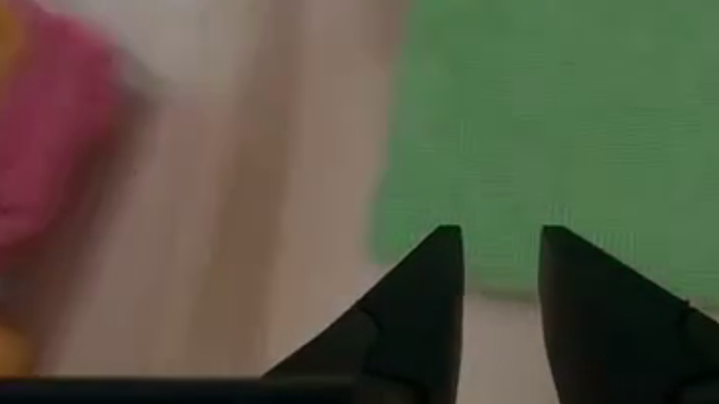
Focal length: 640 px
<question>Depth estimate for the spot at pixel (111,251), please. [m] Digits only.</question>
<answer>0.254</answer>
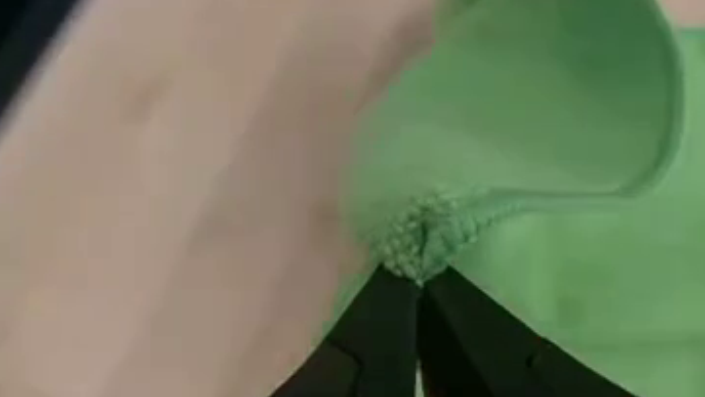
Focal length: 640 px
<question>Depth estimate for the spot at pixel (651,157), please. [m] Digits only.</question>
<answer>0.150</answer>
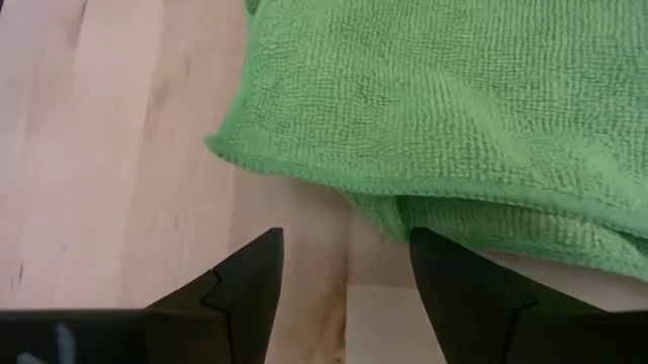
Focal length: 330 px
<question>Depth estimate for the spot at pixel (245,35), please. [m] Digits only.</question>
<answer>0.146</answer>
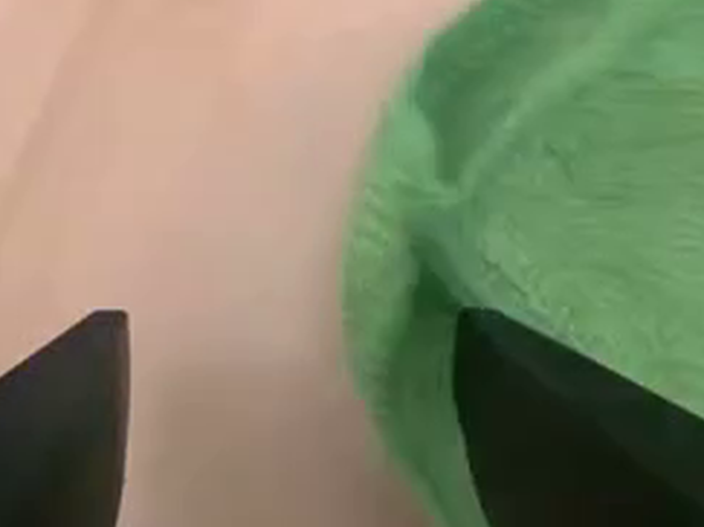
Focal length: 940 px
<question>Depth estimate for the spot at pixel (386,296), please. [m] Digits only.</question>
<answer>0.126</answer>
